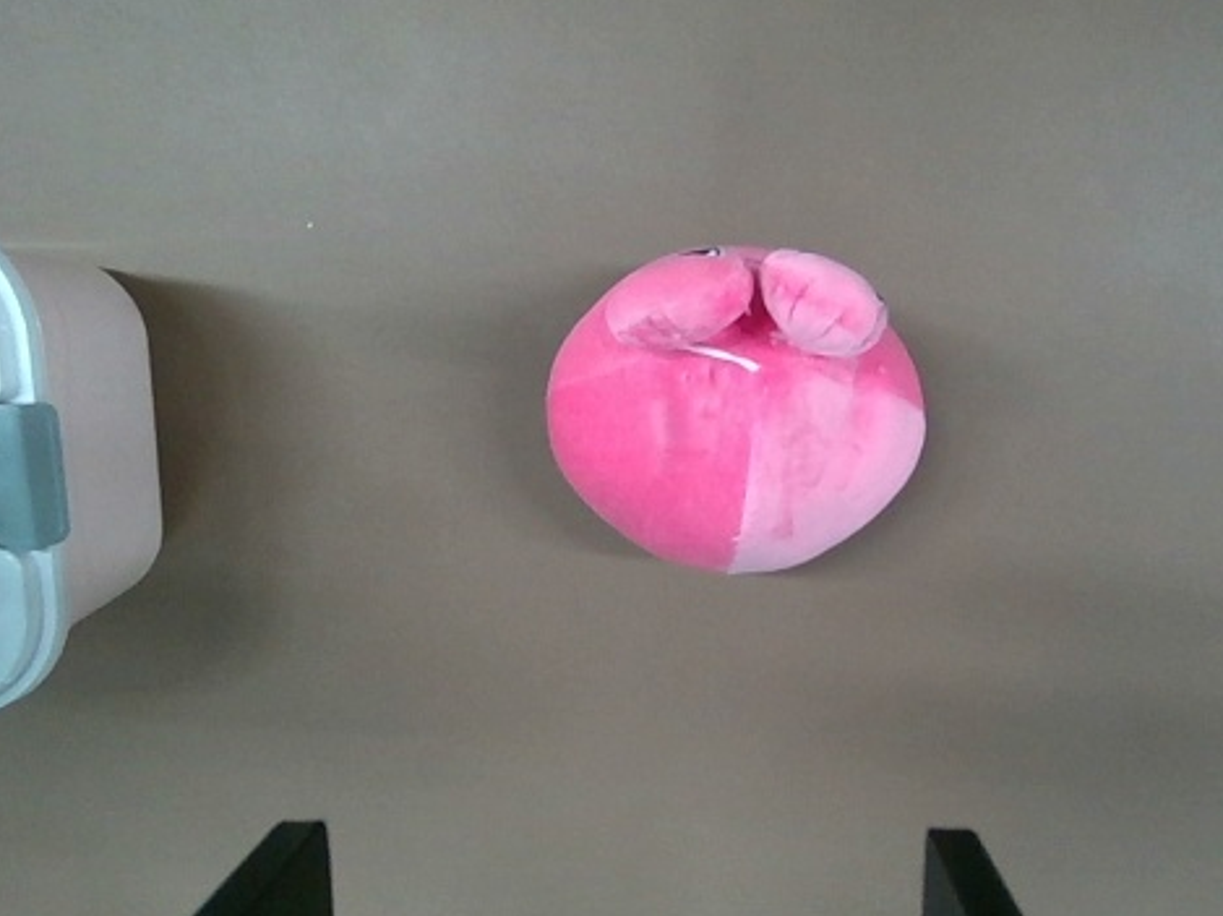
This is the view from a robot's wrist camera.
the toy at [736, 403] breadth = 7.1 inches
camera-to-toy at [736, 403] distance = 17.4 inches
